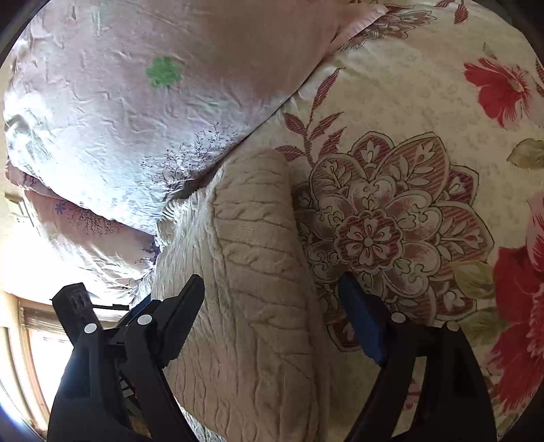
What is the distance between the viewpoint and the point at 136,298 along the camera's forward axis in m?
0.534

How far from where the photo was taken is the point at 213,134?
0.538 ft

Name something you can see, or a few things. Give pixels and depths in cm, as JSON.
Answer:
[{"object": "bedspread", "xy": [408, 170], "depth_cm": 9.4}]

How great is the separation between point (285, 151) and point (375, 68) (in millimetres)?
102

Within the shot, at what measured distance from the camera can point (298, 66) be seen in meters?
0.138

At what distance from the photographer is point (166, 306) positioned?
0.082 m

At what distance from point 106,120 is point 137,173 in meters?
0.071

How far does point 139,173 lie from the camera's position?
0.559 ft

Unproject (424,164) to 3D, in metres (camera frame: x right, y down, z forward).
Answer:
(0.082, -0.030, 0.087)

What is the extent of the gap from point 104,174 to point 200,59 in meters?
0.144

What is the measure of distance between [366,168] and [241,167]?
8.6 centimetres

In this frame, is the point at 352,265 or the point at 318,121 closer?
the point at 352,265

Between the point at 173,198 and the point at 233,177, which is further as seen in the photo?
the point at 173,198

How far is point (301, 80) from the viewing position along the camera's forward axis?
152 millimetres

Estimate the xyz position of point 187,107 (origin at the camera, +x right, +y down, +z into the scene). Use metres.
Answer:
(-0.060, -0.081, 0.126)

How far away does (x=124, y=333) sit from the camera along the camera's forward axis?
62 mm

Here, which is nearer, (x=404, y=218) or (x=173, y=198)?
(x=404, y=218)

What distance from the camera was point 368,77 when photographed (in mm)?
113
